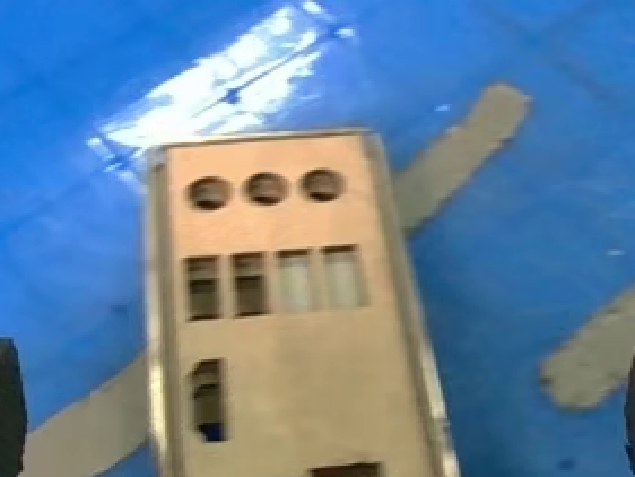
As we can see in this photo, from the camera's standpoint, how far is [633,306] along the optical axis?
0.674 feet

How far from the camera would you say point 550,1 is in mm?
257

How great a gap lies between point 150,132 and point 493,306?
0.086 meters

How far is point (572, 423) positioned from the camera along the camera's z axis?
188 millimetres

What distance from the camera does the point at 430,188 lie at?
220 mm

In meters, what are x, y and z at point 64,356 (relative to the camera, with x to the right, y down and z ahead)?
(-0.050, 0.023, 0.190)

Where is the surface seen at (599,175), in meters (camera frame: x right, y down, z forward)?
(0.063, -0.014, 0.225)

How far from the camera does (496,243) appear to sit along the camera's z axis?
21.4 cm

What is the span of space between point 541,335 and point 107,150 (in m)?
0.102

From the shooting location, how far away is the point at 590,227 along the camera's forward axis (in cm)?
21.7

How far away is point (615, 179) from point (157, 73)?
10.8cm

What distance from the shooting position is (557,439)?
186 mm

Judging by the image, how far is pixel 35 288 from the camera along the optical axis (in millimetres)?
199

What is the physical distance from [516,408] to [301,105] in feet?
0.286

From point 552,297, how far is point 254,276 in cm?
6.4

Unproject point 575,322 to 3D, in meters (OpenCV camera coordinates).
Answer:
(0.052, 0.017, 0.203)

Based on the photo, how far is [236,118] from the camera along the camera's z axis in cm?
22.9
